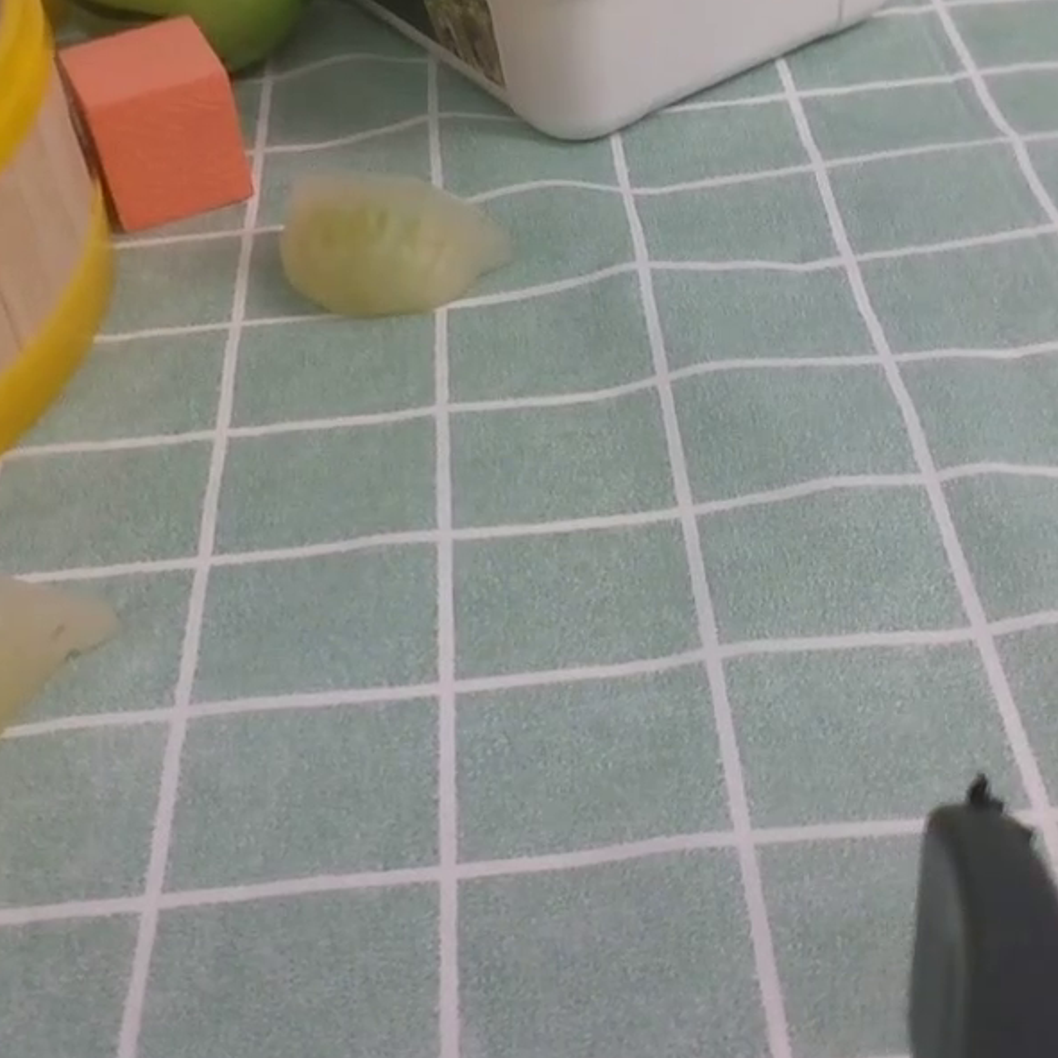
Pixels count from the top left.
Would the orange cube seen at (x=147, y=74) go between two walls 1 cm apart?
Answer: no
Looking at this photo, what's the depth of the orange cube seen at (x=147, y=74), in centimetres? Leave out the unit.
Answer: 39.6
